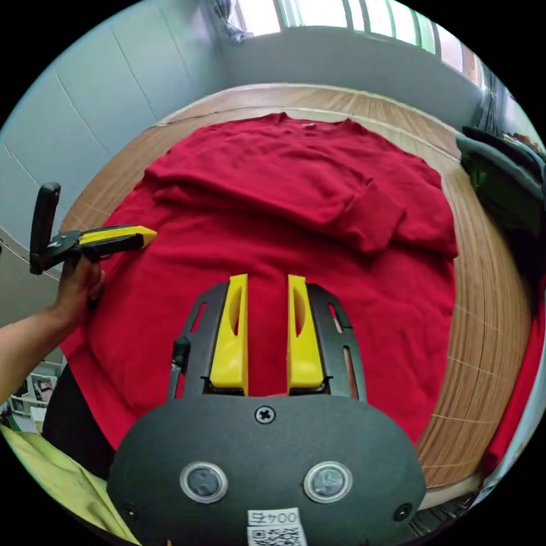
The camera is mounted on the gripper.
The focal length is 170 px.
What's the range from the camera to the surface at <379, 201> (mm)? 224
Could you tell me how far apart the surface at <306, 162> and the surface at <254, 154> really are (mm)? 116
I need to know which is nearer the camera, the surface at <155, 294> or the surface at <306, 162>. surface at <155, 294>
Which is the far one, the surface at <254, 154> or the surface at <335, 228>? surface at <254, 154>
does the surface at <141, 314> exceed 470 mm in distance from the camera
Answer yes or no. No
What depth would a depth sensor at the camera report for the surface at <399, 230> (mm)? 206
